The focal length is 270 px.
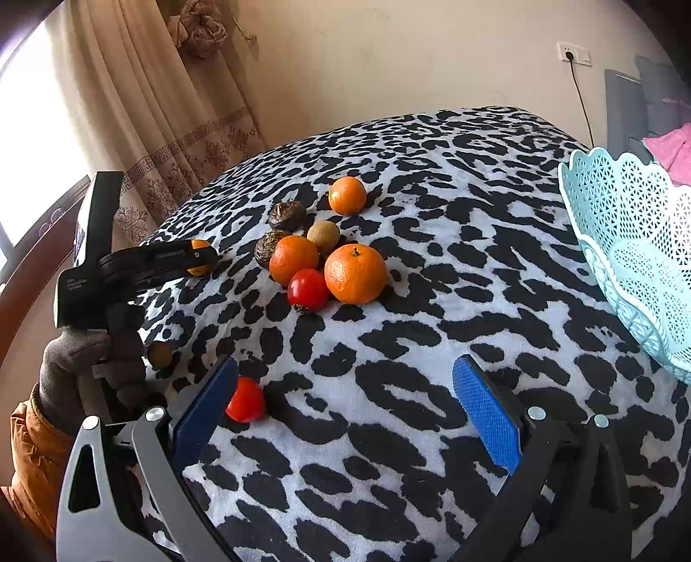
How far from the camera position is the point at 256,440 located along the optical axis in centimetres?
12.6

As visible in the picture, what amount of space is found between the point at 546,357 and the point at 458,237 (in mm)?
109

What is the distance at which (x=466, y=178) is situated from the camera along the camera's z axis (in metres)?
0.231

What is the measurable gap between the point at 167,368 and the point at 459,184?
0.319 meters

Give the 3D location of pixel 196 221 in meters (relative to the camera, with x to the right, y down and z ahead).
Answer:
(-0.240, -0.102, 0.383)

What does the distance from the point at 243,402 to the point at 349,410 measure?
2.29 inches

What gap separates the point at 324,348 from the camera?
15.8cm

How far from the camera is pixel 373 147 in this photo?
1.171ft

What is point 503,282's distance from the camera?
0.145m

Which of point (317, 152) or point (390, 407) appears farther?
point (317, 152)

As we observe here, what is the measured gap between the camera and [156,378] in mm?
181

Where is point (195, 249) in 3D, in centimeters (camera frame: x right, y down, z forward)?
(-14.7, -3.4, 23.6)

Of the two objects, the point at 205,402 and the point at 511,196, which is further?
the point at 511,196

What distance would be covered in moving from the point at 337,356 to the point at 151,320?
0.236 meters

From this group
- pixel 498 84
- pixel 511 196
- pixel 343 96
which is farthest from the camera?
pixel 343 96

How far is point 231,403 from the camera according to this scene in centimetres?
12.8

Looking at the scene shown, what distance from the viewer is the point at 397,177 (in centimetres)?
26.6

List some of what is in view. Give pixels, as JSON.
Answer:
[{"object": "basket", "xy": [626, 241]}]
